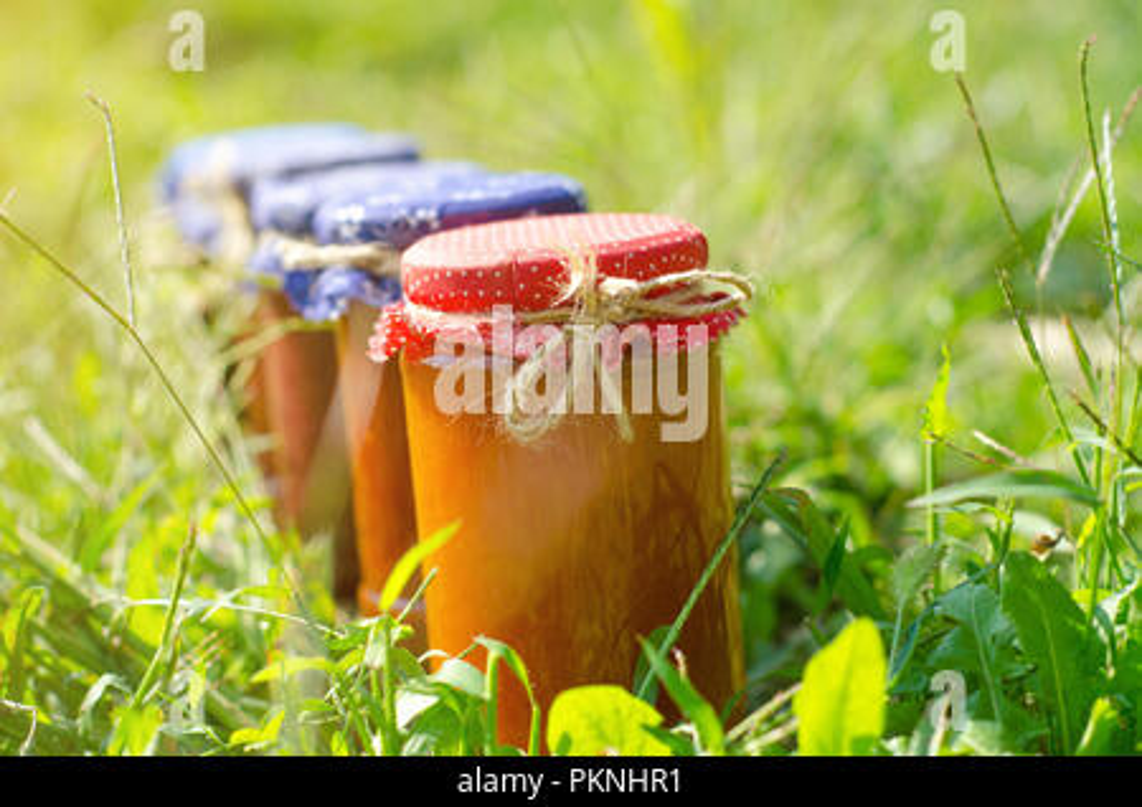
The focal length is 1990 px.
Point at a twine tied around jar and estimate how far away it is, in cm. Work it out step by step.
Pixel: (605, 313)
Edge pixels: (503, 404), (734, 272)
Size in pixels = sqrt((734 - 503)**2 + (404 - 272)**2) = 266 px
True size ~ 6.8 cm
Depth = focal length * true size / size in pixels = 1990 * 6.8 / 266 = 50.9 cm
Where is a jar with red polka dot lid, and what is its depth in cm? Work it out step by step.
Pixel: (569, 447)
Edge pixels: (539, 219), (600, 681)
Size in pixels = sqrt((600 - 539)**2 + (681 - 219)**2) = 466 px
True size ~ 12.3 cm
Depth = focal length * true size / size in pixels = 1990 * 12.3 / 466 = 52.5 cm
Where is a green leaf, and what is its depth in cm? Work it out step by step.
Pixel: (1054, 645)
Edge pixels: (1023, 554), (1077, 744)
Size in pixels = sqrt((1077 - 1023)**2 + (744 - 554)**2) = 198 px
True size ~ 5.0 cm
Depth = focal length * true size / size in pixels = 1990 * 5.0 / 198 = 50.3 cm
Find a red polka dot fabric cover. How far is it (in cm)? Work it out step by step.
Pixel: (534, 280)
Edge pixels: (381, 313), (706, 255)
Size in pixels = sqrt((706 - 381)**2 + (313 - 255)**2) = 330 px
True size ~ 8.6 cm
Depth = focal length * true size / size in pixels = 1990 * 8.6 / 330 = 51.9 cm
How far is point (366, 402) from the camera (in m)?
0.630
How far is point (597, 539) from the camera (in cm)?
52.7
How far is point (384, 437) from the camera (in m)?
0.626
